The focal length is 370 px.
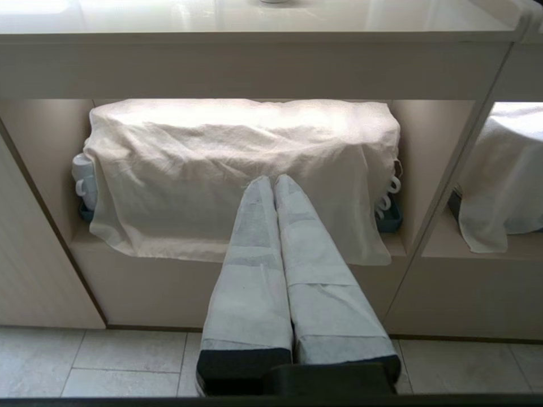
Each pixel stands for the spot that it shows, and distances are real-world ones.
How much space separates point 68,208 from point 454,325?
110.2 centimetres

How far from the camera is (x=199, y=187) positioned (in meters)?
0.852

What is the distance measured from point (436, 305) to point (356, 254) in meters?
0.333

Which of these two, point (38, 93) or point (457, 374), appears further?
point (457, 374)

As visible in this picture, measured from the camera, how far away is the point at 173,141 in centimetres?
86.3

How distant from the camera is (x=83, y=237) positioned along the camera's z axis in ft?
2.884

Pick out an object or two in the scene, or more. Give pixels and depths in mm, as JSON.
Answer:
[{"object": "white cloth", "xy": [241, 170], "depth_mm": 837}]

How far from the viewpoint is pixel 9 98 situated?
58.3 cm

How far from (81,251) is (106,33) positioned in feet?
1.836

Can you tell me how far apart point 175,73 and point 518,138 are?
2.392 ft

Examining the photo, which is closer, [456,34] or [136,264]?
[456,34]

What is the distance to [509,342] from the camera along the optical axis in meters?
1.180

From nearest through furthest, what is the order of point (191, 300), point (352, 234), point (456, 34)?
point (456, 34), point (352, 234), point (191, 300)

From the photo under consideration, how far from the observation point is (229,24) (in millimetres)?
547

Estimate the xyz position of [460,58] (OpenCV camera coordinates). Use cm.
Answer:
(27.5, -21.3, 56.5)

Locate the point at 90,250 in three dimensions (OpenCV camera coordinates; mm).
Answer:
(-448, 116, 871)

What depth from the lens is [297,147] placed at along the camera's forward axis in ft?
2.782

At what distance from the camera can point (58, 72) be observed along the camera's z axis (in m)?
0.556
